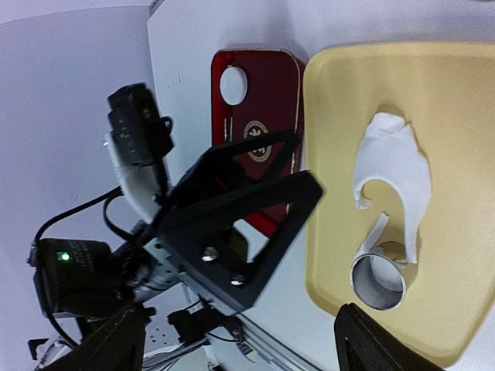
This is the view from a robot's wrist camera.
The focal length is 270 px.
Question: How far ahead along the tool axis is the yellow board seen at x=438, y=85 from the TCP? Tell me briefly.
Answer: Close to 11.3 centimetres.

Question: Looking at the gripper, is the yellow board off to its left or its right? Tell me briefly.
Answer: Right.

Question: To point my fingers straight at the yellow board, up or down in my image? Tell me briefly.
Answer: Needs to go up.

